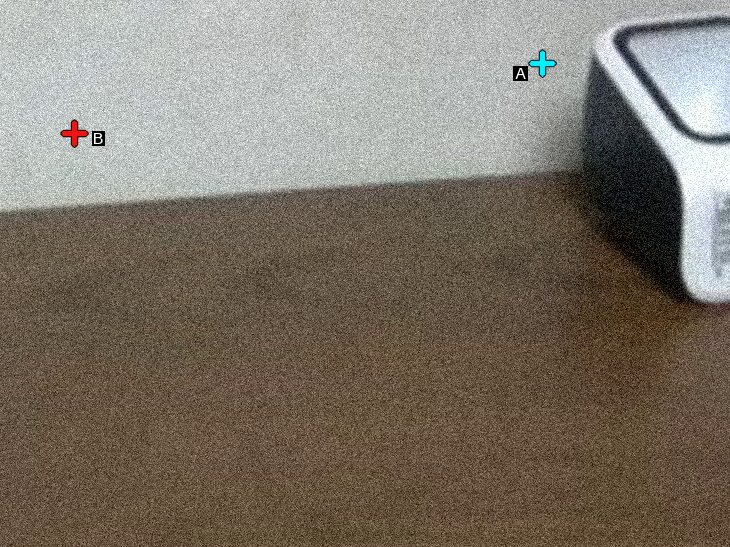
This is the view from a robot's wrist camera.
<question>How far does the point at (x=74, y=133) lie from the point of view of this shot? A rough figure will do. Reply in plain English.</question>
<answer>Looks like 60 cm.</answer>
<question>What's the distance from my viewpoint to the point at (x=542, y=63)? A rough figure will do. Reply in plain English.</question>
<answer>Roughly 63 cm.</answer>
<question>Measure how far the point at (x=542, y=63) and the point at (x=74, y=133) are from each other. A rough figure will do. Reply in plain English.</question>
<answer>Estimated: 24 cm.</answer>
